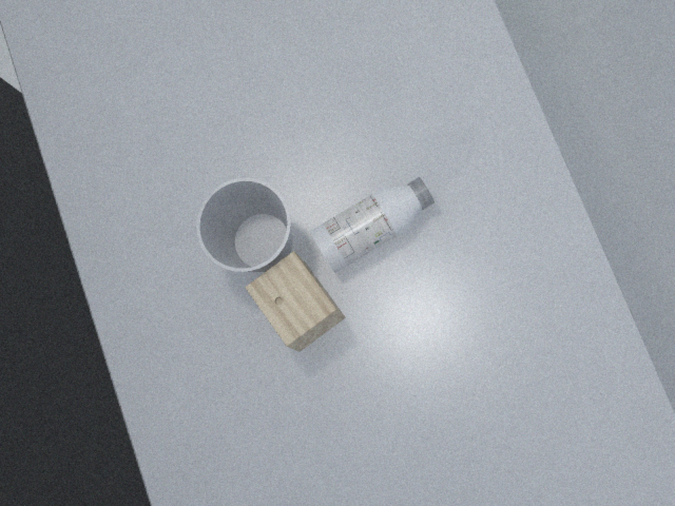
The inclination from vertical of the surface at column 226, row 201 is 9 degrees.
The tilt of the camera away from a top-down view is 12 degrees.
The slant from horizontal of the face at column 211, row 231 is 81 degrees.
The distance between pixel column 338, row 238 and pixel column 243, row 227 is 11 centimetres.
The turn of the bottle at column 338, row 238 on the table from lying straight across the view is 30 degrees.
